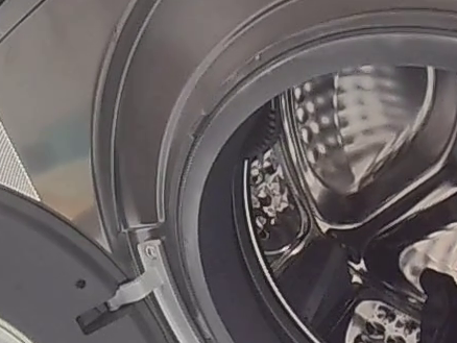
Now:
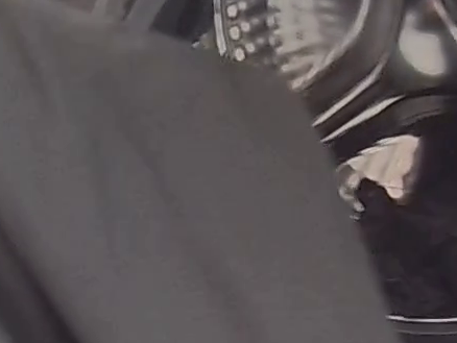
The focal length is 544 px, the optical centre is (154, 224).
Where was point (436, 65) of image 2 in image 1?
out of view
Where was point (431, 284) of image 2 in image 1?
out of view
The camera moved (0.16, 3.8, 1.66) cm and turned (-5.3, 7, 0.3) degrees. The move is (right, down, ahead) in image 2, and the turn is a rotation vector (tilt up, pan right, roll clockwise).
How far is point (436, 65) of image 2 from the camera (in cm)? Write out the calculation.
Match in image 1: out of view, so can't triangulate
Depth by eye ~ 45.9 cm
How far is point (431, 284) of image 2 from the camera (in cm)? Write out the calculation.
Match in image 1: out of view, so can't triangulate
Depth by eye ~ 37.8 cm
